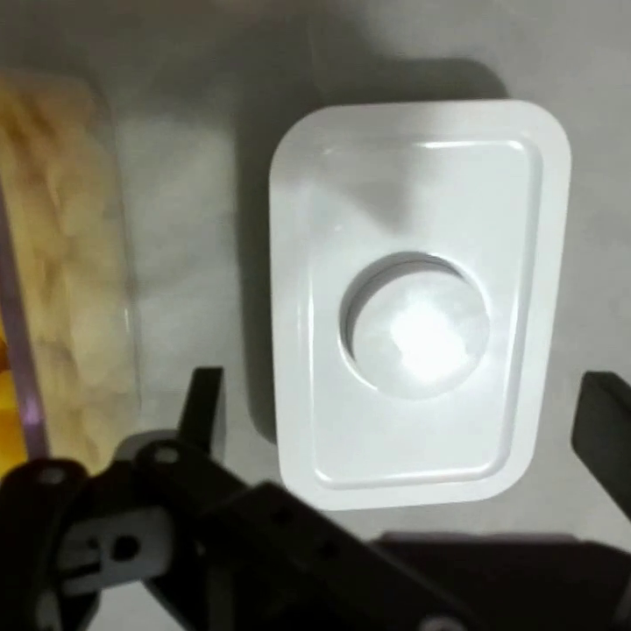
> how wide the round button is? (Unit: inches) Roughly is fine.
Best guess: 2 in.
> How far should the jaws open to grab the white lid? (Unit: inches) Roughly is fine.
Close to 4 in.
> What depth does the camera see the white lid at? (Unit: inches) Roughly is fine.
I'd say 9 in.
